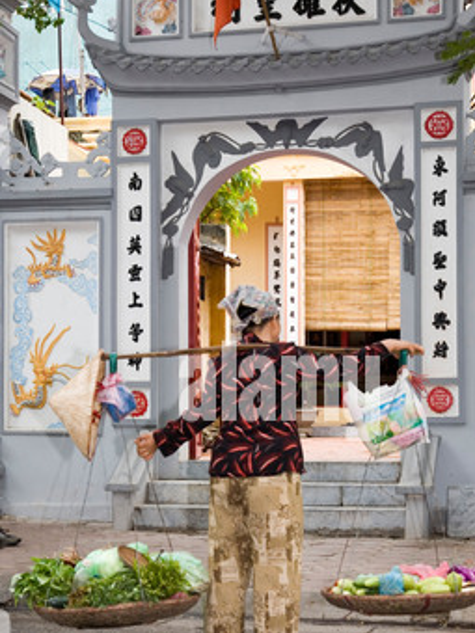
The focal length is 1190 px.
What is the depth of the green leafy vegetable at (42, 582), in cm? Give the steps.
Edge pixels: (11, 582), (73, 582)
Real span ≈ 34.0 cm
Span in pixels = 73 - 11 = 62 px
Depth = focal length × real span / span in pixels = 1190 × 34.0 / 62 = 652.6 cm
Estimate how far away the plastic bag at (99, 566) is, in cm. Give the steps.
Edge pixels: (74, 579), (123, 565)
Real span ≈ 27.4 cm
Span in pixels = √((123 - 74)² + (579 - 565)²) = 51 px
Depth = focal length × real span / span in pixels = 1190 × 27.4 / 51 = 639.3 cm
